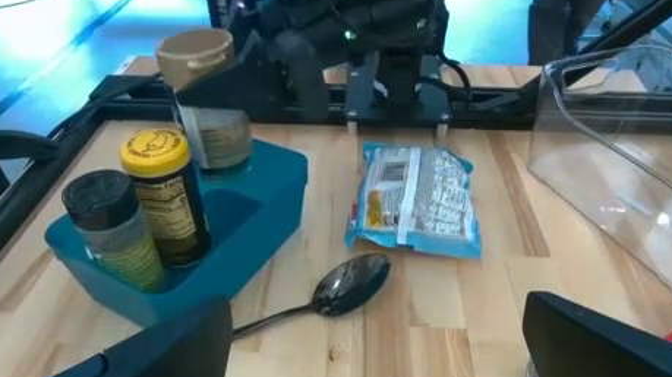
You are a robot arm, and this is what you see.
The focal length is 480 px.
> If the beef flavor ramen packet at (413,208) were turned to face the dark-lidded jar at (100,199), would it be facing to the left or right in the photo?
left
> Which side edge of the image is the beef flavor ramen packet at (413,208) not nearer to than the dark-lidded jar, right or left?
left
